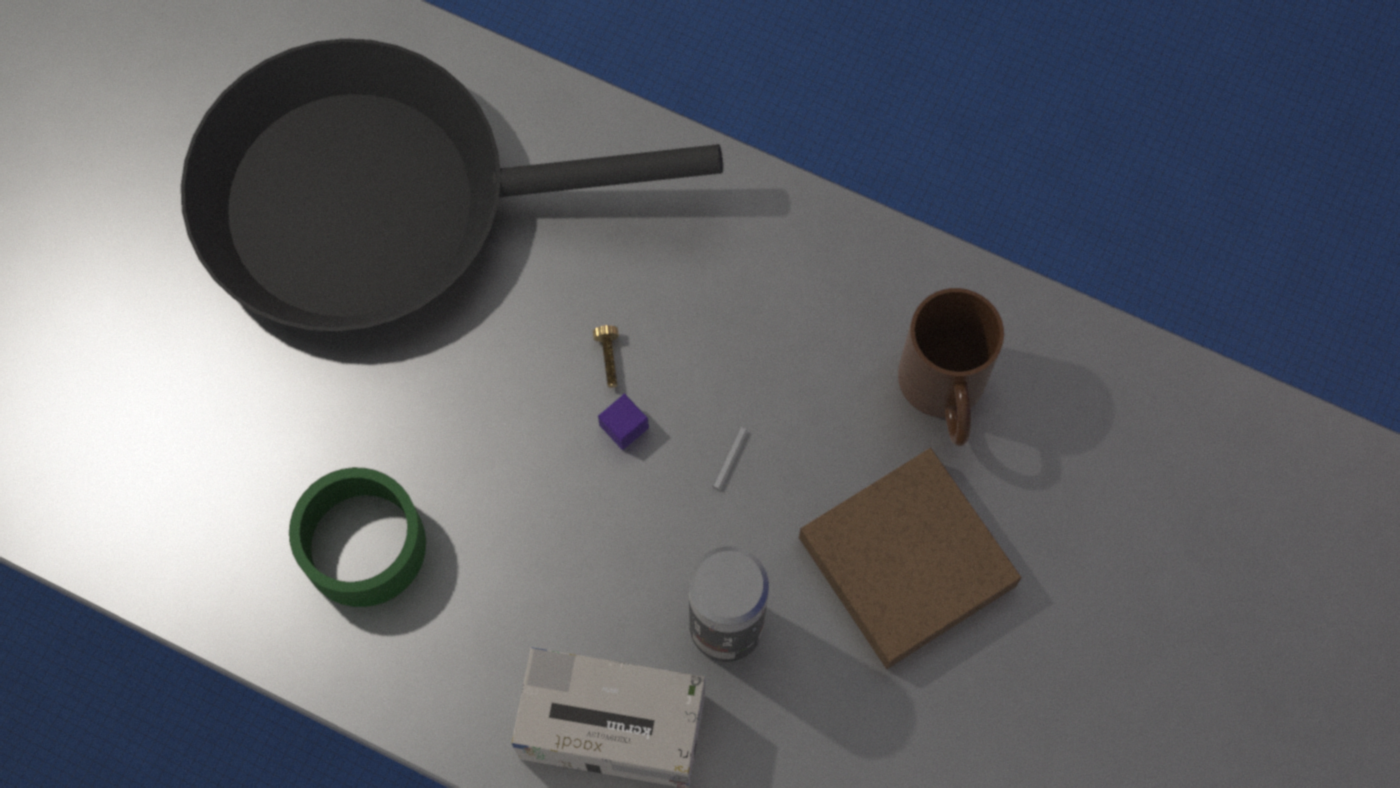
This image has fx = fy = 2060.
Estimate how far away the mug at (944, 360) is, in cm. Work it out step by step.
Actual size ≈ 6.4 cm
Edges: (904, 346), (989, 377)
Apparent size = √((989 − 904)² + (377 − 346)²) = 90 px
Distance from the camera = focal length × actual size / apparent size = 2060 × 6.4 / 90 = 146.5 cm
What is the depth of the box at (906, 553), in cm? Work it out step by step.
Actual size ≈ 11.7 cm
Edges: (864, 489), (955, 625)
Apparent size = √((955 − 864)² + (625 − 489)²) = 164 px
Distance from the camera = focal length × actual size / apparent size = 2060 × 11.7 / 164 = 147.0 cm
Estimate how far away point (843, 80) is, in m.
2.551
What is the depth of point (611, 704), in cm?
139.3
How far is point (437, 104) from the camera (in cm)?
159.2
